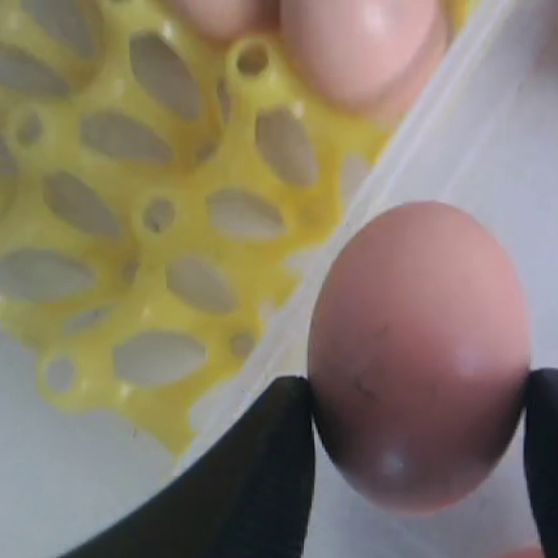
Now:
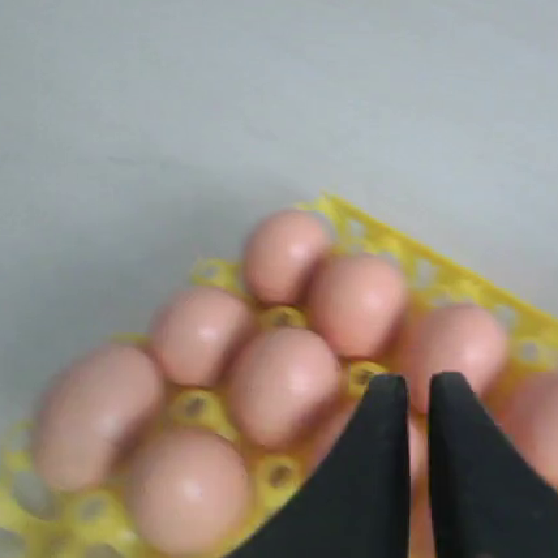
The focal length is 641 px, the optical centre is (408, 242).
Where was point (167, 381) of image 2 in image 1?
out of view
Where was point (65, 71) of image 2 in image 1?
out of view
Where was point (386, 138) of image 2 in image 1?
out of view
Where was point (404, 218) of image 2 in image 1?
out of view
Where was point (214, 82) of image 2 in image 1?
out of view
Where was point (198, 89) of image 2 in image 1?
out of view
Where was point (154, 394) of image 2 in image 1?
out of view
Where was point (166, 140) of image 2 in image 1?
out of view
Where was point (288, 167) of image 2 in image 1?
out of view
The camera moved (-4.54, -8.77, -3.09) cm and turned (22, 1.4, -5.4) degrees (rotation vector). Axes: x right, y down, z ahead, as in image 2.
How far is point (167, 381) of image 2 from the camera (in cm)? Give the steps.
Same point in image 1: out of view, so can't triangulate
Depth by eye: about 26.6 cm
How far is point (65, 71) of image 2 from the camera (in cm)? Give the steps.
Same point in image 1: out of view, so can't triangulate
Depth by eye: about 47.1 cm
